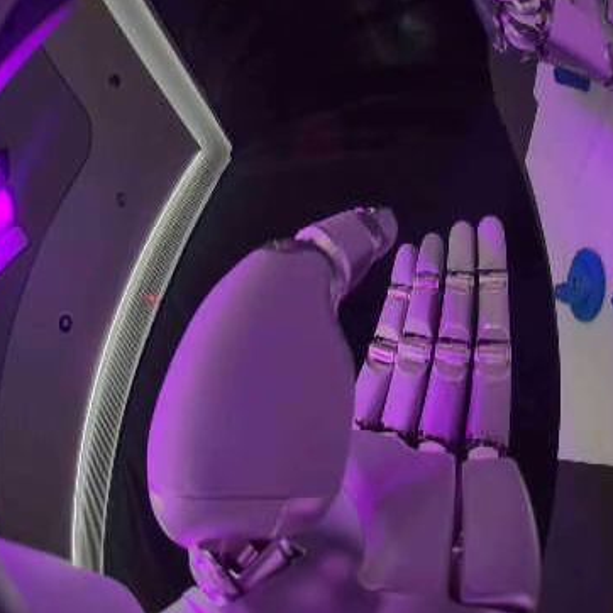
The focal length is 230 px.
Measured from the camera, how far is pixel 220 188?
1.361m

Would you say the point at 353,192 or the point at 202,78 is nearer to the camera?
the point at 353,192

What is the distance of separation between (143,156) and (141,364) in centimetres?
109.2

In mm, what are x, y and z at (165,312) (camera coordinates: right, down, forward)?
(-884, 36, 1281)

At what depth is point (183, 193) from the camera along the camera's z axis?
4.441 feet

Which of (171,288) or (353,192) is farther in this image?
(171,288)

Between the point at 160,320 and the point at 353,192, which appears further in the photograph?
the point at 160,320

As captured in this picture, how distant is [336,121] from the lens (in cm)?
94.7

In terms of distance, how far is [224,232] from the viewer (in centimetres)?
114.6

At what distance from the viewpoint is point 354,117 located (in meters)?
0.882

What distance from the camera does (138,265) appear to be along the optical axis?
123.1 centimetres

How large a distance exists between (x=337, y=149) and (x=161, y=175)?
1203 millimetres

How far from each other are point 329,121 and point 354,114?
0.142 meters

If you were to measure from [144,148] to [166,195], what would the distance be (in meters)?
0.314

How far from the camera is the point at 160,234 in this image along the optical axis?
1293 millimetres

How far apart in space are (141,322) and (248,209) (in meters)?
0.930

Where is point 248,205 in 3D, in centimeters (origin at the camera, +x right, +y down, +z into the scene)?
(-30.4, -40.8, 110.3)

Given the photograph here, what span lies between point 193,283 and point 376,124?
109.9cm

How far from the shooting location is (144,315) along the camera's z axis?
1287 millimetres

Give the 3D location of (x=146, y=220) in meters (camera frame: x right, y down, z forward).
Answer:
(-1.055, -0.428, 1.253)

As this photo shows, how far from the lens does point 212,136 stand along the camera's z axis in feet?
4.745
